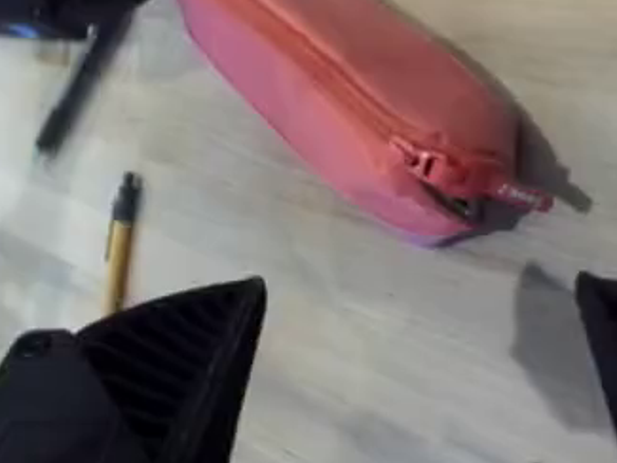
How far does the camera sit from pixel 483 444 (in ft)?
1.068

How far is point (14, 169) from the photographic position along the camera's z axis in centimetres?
58.4

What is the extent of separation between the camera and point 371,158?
0.888 ft

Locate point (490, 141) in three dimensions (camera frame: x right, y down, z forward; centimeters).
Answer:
(7.4, -3.7, 27.7)

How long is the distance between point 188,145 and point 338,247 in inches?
5.33

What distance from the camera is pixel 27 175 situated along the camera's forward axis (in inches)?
22.54

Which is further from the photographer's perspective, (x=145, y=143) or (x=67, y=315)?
(x=67, y=315)

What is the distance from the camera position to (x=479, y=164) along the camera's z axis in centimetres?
25.9

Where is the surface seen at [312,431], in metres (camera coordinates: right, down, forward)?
(0.003, 0.112, 0.391)

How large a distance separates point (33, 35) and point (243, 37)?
11.7 centimetres

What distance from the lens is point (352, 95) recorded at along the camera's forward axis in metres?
0.274

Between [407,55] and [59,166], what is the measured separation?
33.4 centimetres

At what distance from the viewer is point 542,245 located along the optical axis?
30.8 cm

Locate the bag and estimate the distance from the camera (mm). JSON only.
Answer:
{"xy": [338, 73], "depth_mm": 281}

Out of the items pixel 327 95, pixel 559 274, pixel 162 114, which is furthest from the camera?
pixel 162 114

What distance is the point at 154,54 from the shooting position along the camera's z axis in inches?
18.97

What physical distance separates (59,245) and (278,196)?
213mm

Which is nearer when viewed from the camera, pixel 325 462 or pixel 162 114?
pixel 325 462
